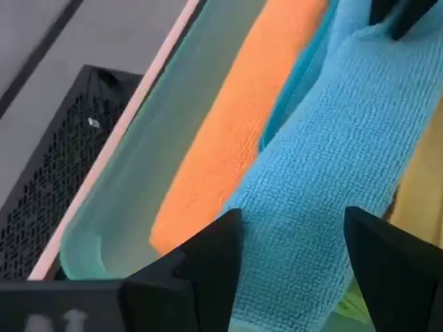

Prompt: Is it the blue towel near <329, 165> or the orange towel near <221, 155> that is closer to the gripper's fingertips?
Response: the blue towel

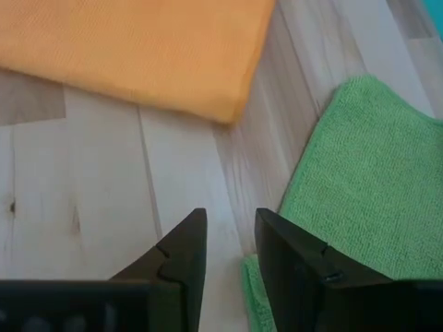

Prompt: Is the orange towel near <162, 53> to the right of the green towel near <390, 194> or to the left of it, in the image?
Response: left

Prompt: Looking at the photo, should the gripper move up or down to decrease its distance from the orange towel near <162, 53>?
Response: up

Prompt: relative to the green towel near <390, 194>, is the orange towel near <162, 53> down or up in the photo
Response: up

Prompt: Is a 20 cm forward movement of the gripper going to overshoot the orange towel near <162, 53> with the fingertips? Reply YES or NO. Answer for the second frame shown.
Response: YES

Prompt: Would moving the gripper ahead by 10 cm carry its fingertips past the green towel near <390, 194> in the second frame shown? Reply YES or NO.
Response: YES

